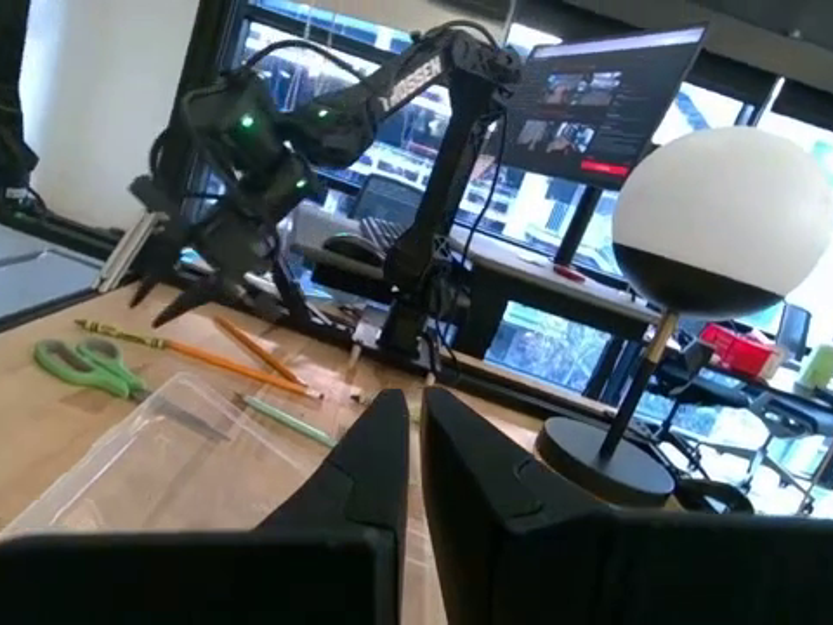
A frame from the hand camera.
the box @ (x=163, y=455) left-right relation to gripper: Left
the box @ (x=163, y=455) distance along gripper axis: 0.252 metres
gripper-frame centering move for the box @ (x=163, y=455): 0.153 metres to the left, 0.186 metres down
